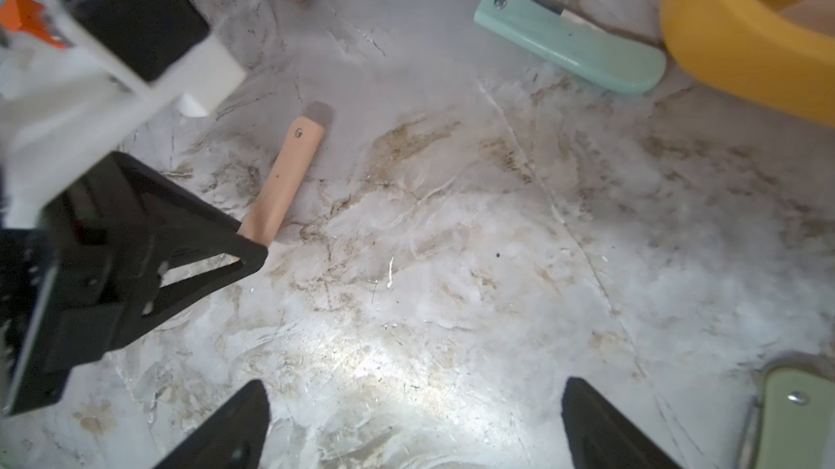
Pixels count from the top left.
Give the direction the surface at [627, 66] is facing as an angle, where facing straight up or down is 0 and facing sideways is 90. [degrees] 1 deg
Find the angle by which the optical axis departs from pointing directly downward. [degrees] 18 deg
